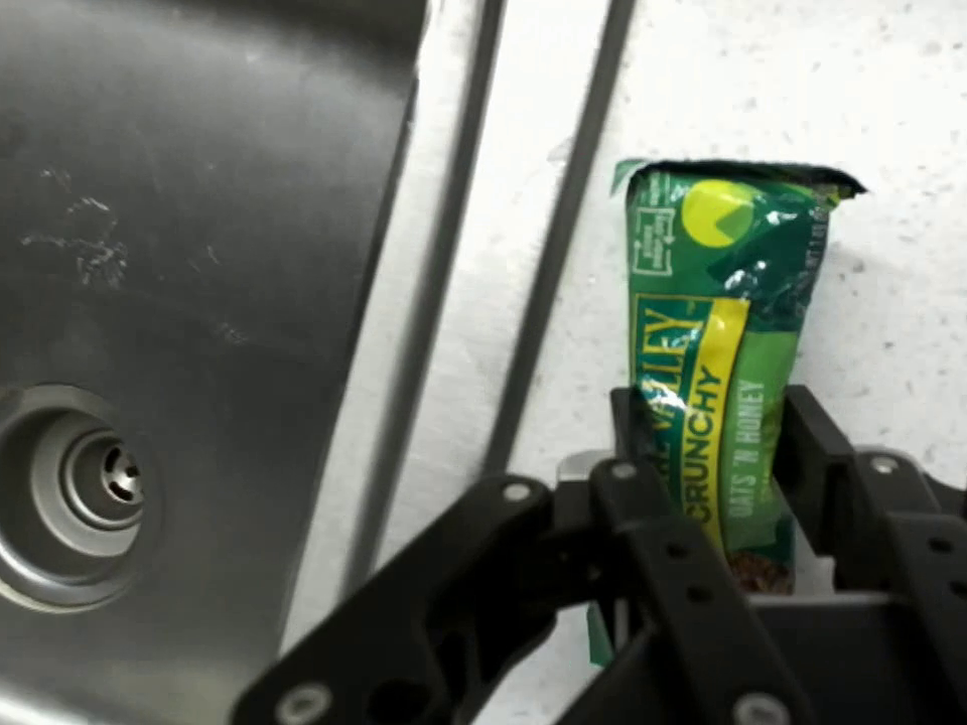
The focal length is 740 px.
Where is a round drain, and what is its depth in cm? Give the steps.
Pixel: (49, 489)
Opposite edges: (26, 390), (78, 607)
Span in the image = √((78 - 26)² + (607 - 390)²) = 223 px
Actual span ≈ 11.3 cm
Depth = focal length × actual span / span in the image = 740 × 11.3 / 223 = 37.5 cm
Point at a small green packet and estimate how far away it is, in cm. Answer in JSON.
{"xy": [725, 218], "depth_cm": 14.3}
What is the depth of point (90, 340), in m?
0.352
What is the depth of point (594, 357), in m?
0.199
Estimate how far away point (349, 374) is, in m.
0.209
